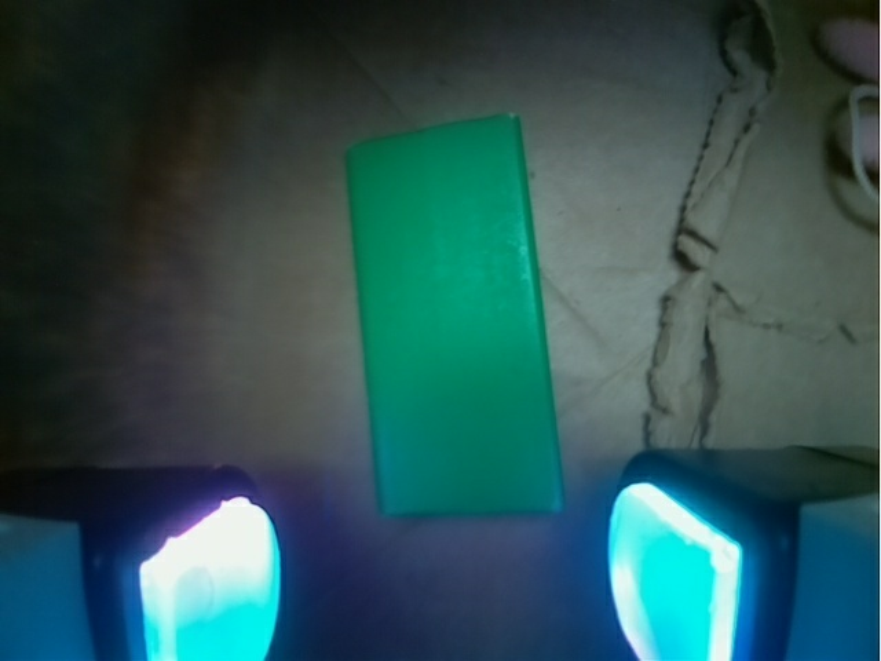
Planning a pinch grasp on the green block: how wide is it?
1.6 inches
Measure the green block for me, longest side.
3.4 inches
